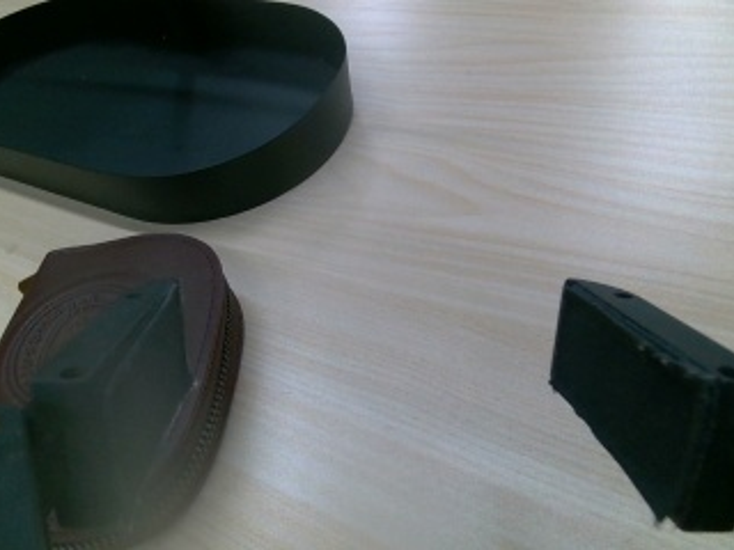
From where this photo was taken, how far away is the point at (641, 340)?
78 mm

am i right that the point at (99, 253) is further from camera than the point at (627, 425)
Yes

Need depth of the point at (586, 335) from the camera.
91 mm

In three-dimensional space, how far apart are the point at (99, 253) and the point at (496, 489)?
163 mm

